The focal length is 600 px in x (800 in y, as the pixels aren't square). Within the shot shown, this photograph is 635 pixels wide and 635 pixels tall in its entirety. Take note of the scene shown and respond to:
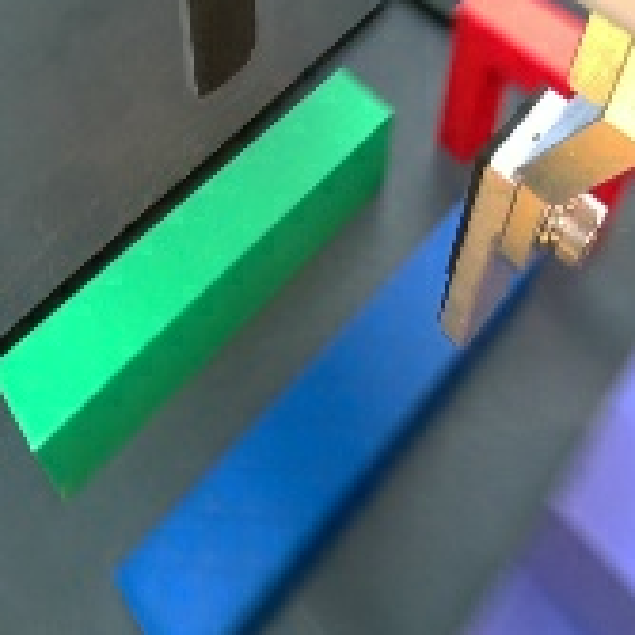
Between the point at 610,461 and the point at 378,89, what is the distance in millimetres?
250

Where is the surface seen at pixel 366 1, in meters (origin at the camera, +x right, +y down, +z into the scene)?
(0.032, -0.153, 0.379)

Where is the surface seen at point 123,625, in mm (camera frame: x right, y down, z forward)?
(-73, 87, 224)

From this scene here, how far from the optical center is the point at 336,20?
0.365m

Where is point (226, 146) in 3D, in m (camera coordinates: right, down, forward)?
(-0.052, -0.073, 0.334)

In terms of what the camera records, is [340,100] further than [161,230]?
Yes

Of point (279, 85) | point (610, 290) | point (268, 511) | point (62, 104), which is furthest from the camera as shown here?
point (279, 85)

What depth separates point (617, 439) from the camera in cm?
15.0

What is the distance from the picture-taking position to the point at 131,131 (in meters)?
0.294

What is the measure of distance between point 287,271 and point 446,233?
78 millimetres

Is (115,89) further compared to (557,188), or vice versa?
(115,89)

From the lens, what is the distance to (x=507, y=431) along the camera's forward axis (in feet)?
0.860

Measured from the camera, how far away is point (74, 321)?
9.37 inches

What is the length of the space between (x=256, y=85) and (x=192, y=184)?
57 millimetres

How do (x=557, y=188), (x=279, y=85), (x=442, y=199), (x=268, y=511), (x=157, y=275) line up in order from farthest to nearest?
(x=279, y=85) → (x=442, y=199) → (x=157, y=275) → (x=268, y=511) → (x=557, y=188)

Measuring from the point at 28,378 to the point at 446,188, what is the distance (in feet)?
0.714

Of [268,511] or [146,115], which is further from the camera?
[146,115]

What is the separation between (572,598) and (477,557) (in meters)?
0.084

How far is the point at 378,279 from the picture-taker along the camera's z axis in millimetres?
296

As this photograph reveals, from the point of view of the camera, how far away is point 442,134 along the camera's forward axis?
1.094 ft

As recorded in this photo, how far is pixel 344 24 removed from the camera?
36.9cm

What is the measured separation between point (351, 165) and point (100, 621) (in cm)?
18.5

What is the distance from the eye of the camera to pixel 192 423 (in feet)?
0.854
